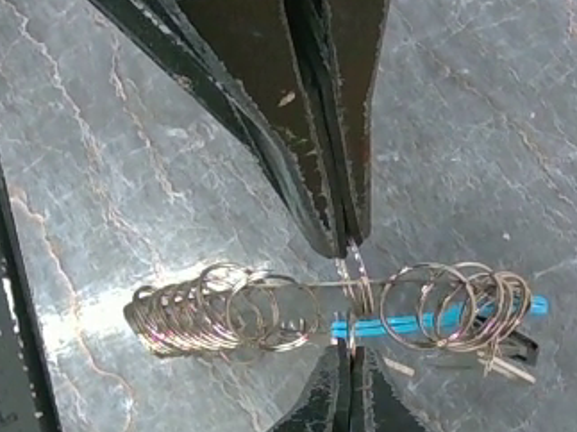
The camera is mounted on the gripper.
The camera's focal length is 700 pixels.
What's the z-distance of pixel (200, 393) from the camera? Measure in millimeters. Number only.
310
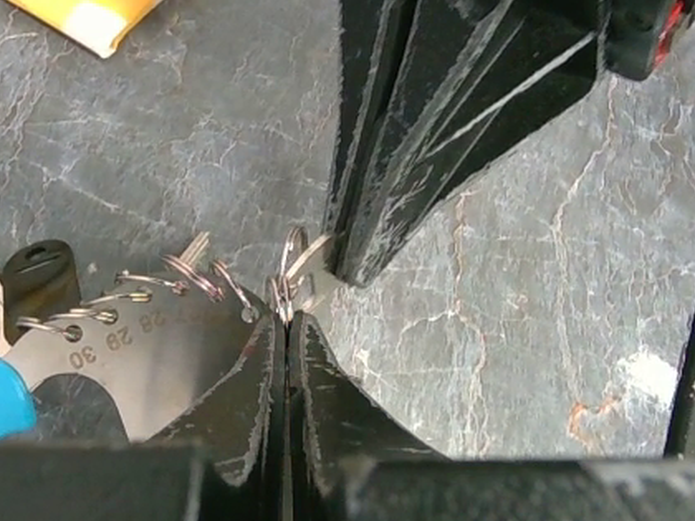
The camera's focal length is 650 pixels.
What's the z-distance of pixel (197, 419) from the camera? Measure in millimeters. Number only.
88
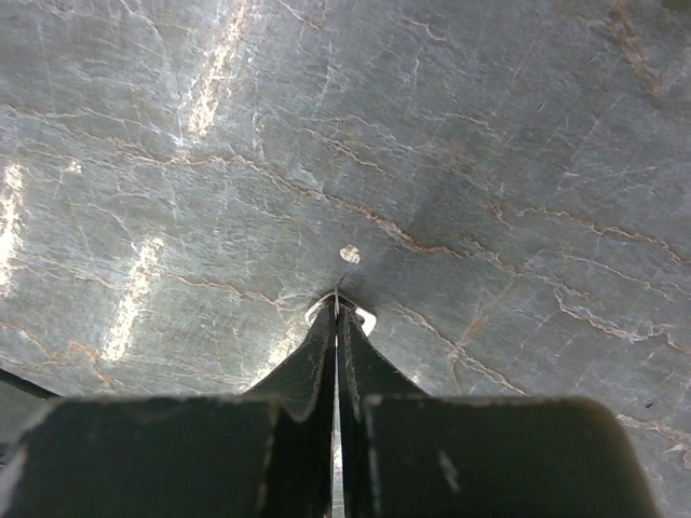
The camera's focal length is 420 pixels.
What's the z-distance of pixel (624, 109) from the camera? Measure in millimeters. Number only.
112
